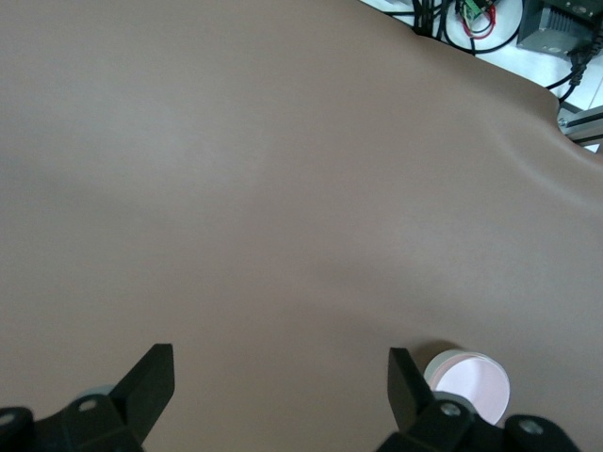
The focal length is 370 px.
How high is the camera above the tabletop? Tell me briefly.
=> The camera is at 0.542 m.
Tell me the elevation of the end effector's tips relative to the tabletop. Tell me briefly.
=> The drop is 0.381 m.
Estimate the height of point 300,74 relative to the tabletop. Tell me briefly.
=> It's 0.000 m up.
